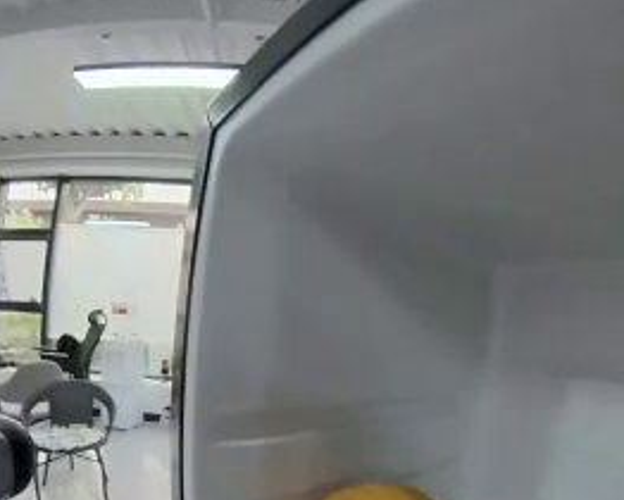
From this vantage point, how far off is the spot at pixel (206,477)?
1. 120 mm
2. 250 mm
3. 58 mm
1.

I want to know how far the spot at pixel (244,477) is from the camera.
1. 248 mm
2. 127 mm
2.

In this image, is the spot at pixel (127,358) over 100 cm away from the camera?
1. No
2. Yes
2.

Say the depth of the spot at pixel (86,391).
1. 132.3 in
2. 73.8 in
2.

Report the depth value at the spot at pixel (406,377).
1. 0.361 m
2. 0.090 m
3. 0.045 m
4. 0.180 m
4.

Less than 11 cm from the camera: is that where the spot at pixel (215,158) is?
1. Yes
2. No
2.

